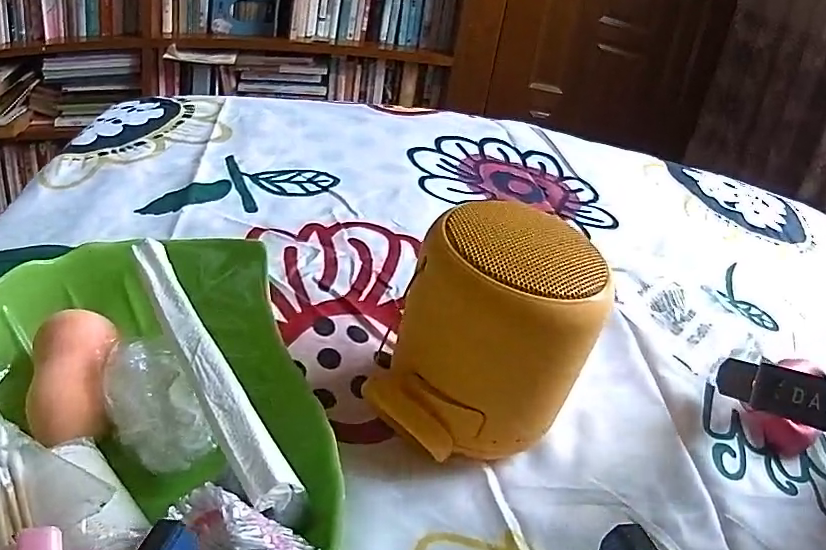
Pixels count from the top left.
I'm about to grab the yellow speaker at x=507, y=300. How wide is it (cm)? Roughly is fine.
7 cm.
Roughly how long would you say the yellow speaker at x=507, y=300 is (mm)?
99 mm.
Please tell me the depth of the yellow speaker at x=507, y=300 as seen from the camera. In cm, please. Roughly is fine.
19 cm.
